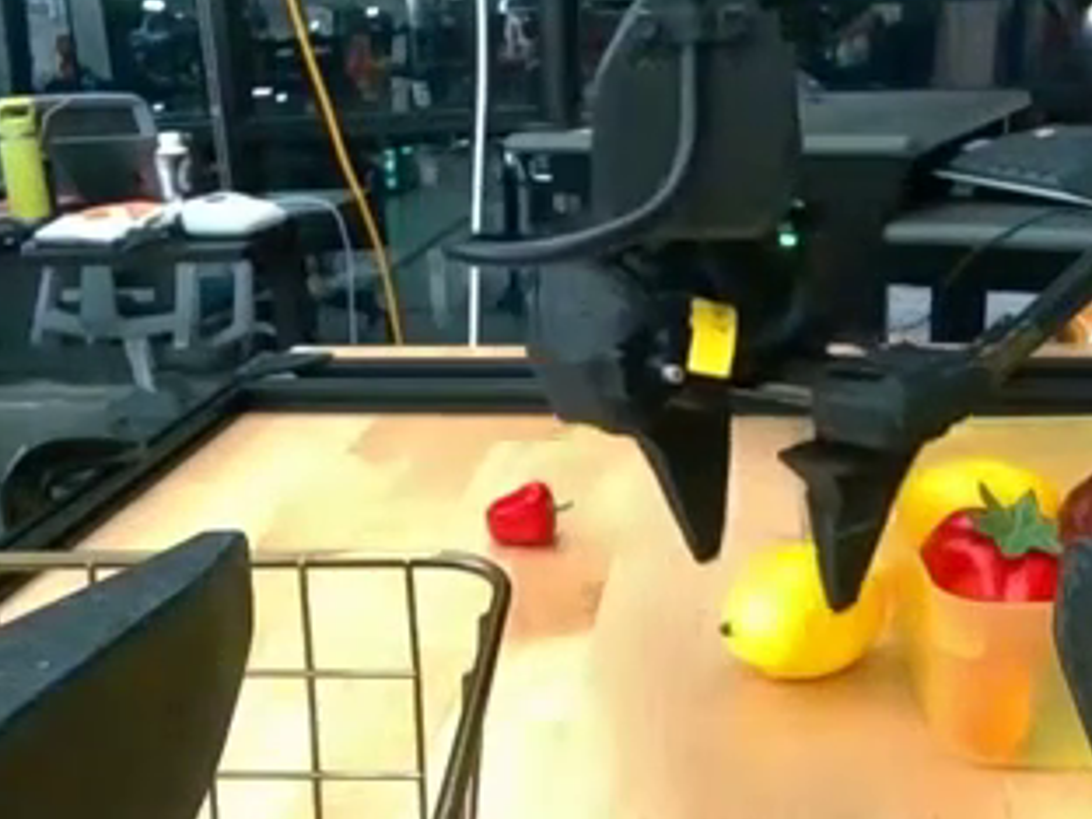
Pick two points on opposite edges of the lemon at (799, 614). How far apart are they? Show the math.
Actual size ≈ 5.9 cm
Opposite edges: (732, 586), (870, 645)
Apparent size = √((870 - 732)² + (645 - 586)²) = 150 px
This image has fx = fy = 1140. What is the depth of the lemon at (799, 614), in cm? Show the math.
Depth = focal length · actual size / apparent size = 1140 · 5.9 / 150 = 44.8 cm
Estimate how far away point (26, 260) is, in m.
1.992
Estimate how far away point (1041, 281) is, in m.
1.042
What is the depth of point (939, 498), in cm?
47.2
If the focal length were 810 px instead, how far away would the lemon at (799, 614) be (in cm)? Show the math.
Depth = focal length · actual size / apparent size = 810 · 5.9 / 150 = 31.9 cm
